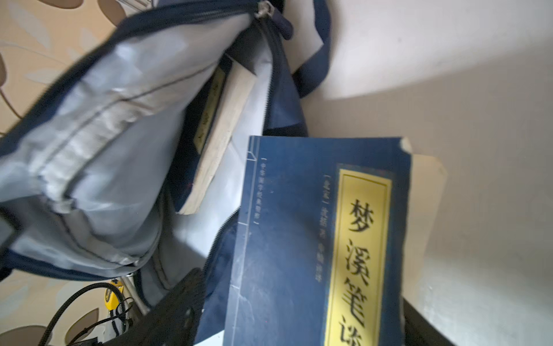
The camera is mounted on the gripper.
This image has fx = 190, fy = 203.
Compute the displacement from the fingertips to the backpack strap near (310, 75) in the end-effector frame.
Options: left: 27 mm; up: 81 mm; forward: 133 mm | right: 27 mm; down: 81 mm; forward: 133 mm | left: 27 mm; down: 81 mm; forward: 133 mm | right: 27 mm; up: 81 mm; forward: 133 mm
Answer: right: 27 mm; up: 81 mm; forward: 133 mm
